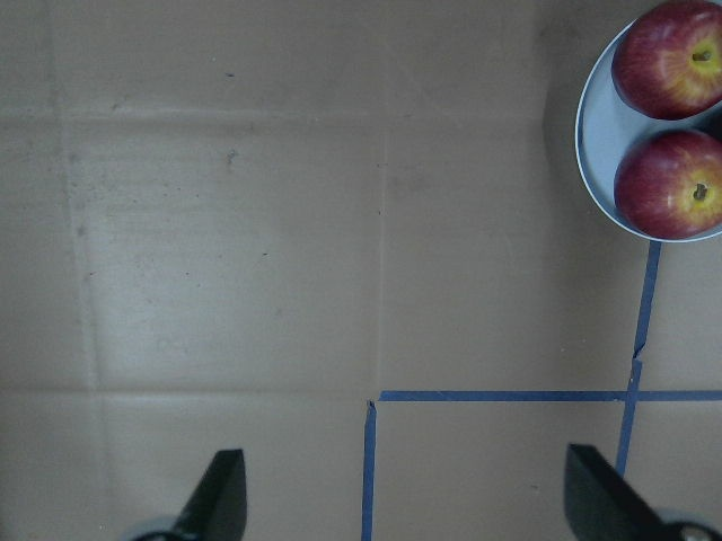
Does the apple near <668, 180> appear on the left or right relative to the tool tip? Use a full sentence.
To bring the tool in line with the apple near <668, 180>, nudge it right.
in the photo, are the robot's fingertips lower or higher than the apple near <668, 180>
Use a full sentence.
The robot's fingertips are lower in the photo.
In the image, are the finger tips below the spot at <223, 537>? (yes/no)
No.
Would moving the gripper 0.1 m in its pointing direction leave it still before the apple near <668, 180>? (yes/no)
Yes.
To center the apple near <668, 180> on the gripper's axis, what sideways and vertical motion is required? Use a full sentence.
The alignment correction needed for the apple near <668, 180> in the tool frame is 0.198 m right and 0.100 m up.
